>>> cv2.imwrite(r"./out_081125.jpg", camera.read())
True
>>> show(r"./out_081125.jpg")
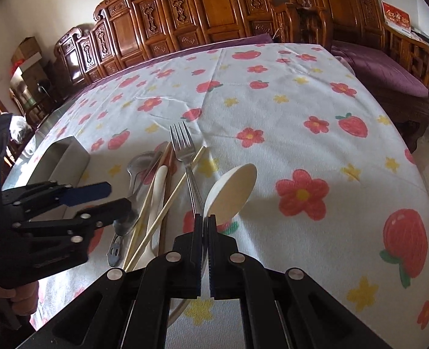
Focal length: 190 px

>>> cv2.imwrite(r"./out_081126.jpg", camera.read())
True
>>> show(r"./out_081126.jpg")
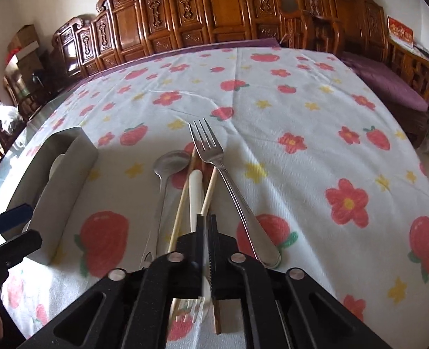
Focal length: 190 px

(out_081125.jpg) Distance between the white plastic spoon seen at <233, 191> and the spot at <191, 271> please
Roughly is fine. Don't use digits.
eight centimetres

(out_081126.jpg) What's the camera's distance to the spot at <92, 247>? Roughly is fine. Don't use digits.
sixteen centimetres

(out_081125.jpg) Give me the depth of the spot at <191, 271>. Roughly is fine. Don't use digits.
seven centimetres

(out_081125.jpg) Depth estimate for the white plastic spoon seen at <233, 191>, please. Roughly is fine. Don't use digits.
fourteen centimetres

